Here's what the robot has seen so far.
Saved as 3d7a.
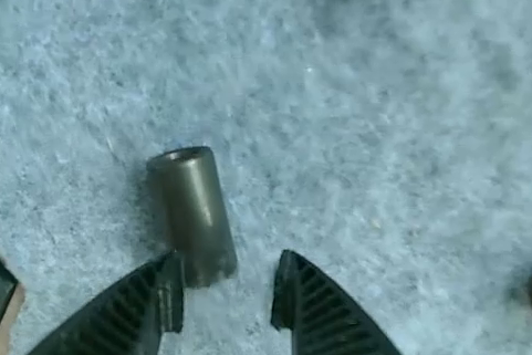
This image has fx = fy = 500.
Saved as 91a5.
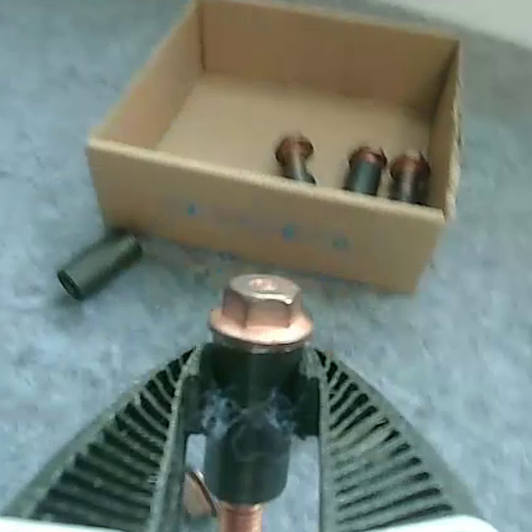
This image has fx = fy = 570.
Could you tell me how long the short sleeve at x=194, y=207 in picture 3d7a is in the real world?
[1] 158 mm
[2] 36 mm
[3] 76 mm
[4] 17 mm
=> 2
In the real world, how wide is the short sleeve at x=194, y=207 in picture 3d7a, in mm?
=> 16 mm
